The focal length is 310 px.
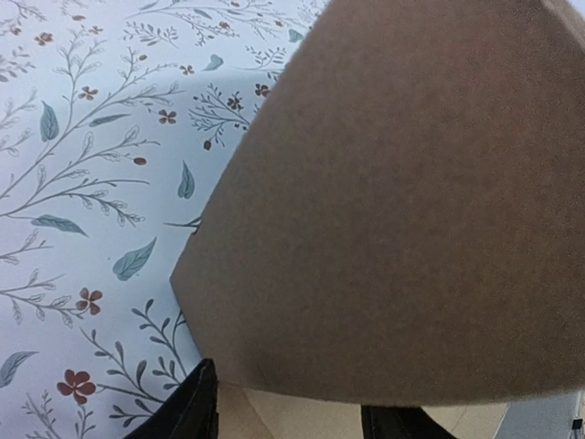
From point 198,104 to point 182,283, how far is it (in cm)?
14.1

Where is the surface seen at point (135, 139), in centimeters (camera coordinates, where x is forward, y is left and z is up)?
(18.4, 10.1, 5.0)

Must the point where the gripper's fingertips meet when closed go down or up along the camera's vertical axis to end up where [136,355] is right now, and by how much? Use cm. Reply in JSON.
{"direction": "down", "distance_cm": 2.1}

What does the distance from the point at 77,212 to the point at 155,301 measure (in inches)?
2.69

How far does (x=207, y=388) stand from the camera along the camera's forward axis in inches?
3.12

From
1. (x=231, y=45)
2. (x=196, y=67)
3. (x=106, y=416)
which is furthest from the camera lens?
(x=231, y=45)

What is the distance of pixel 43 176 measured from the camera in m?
0.144

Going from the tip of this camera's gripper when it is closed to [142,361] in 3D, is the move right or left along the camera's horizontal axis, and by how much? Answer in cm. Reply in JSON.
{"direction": "left", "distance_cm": 7.8}

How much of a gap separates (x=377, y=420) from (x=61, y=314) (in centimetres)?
15.3

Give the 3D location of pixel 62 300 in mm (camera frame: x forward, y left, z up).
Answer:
(129, 119, -44)

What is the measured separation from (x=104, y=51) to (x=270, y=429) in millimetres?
291

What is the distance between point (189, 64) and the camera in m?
0.230

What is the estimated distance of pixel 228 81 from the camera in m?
0.243

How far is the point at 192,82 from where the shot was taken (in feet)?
0.735

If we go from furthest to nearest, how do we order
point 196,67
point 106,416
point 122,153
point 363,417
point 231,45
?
point 231,45
point 196,67
point 122,153
point 106,416
point 363,417

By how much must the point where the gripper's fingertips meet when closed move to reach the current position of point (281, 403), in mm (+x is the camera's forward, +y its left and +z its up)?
(72, 6, -61)

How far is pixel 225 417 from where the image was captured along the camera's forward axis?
0.146 m

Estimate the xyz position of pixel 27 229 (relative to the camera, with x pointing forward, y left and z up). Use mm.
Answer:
(130, 145, -8)

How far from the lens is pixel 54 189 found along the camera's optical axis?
146mm

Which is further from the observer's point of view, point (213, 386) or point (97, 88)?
point (97, 88)

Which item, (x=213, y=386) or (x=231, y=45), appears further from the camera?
(x=231, y=45)

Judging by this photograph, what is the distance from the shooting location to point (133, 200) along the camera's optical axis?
0.169 m

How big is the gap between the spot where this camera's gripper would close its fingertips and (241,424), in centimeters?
9.1

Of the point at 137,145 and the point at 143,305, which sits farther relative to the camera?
the point at 137,145

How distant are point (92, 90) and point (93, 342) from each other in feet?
0.544

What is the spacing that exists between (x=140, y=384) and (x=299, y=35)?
0.371 m

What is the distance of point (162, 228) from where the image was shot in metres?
0.173
